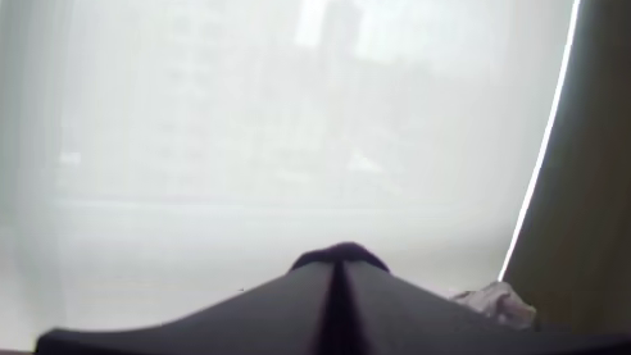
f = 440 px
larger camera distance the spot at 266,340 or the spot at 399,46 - the spot at 399,46
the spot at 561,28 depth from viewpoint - 1.102m
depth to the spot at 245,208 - 0.864m
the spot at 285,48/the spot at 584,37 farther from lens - the spot at 584,37
